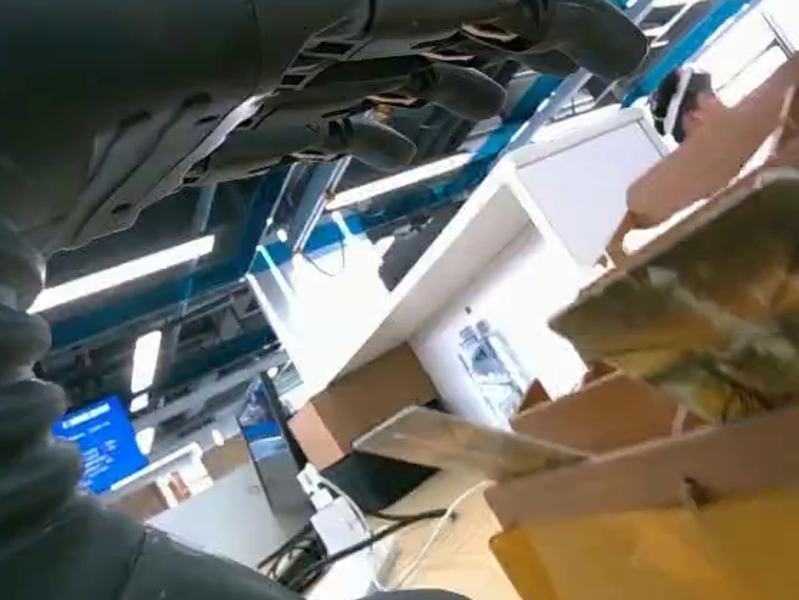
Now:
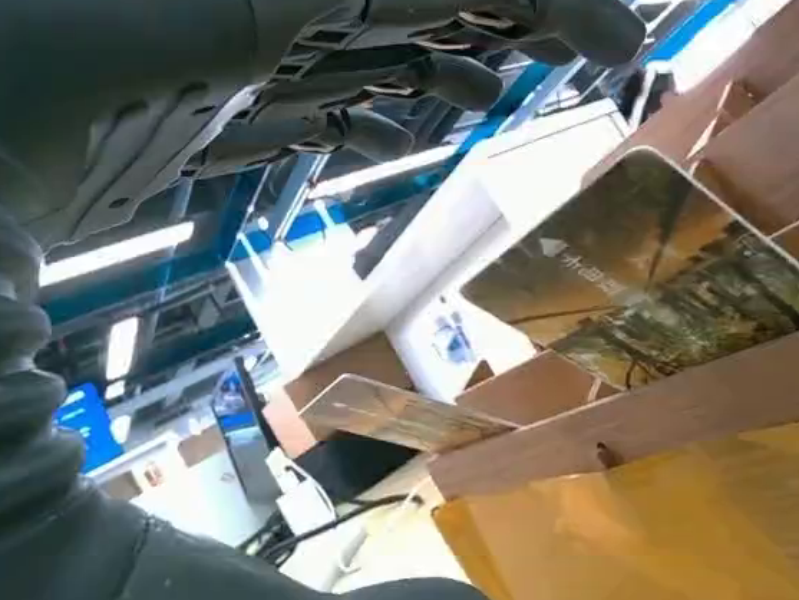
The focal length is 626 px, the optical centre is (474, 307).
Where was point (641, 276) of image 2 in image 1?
[760, 307]
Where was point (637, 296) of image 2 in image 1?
[751, 328]
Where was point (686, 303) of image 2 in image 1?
out of view
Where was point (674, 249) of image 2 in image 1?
out of view
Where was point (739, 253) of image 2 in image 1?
out of view
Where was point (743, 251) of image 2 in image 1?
out of view
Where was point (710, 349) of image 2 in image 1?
out of view
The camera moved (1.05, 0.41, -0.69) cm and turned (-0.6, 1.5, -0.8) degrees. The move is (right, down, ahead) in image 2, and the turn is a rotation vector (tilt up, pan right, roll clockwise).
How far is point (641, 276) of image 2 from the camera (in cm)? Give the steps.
In image 1: (760, 307)
Lens distortion: small
Without the rotation = (760, 307) rotated by (0.6, -1.5, 0.8) degrees = (740, 304)
Shift in x = 740 − 641 = 99 px
Pixels from centre = 740 − 474 = 266 px
Depth = (focal length × move right − pixels from centre × move ahead) ÷ shift = (626 × 1.05 − 266 × (-0.69)) ÷ 99 = (657.3 − (-183.54)) ÷ 99 = 840.84 ÷ 99 = 8.5 cm
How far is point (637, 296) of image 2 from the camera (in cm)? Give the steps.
In image 1: (751, 328)
Lens distortion: small
Without the rotation = (751, 328) rotated by (0.6, -1.5, 0.8) degrees = (731, 325)
Shift in x = 731 − 637 = 94 px
Pixels from centre = 731 − 474 = 257 px
Depth = (focal length × move right − pixels from centre × move ahead) ÷ shift = (626 × 1.05 − 257 × (-0.69)) ÷ 94 = (657.3 − (-177.33)) ÷ 94 = 834.63 ÷ 94 = 8.9 cm
